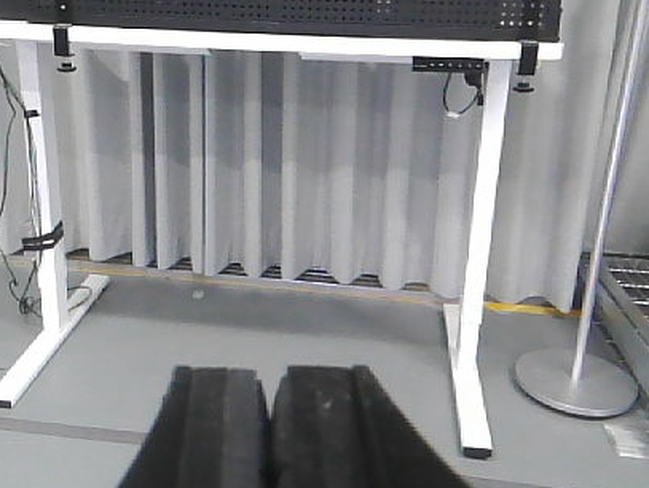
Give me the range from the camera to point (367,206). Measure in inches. Looks like 90.6 inches.
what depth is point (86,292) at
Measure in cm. 223.3 centimeters from the camera.
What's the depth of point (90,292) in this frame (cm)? Close to 224.0 centimeters.
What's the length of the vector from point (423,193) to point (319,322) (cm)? 47.4 centimeters
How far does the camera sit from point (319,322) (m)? 2.188 meters, roughly.
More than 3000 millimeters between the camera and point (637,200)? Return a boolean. false
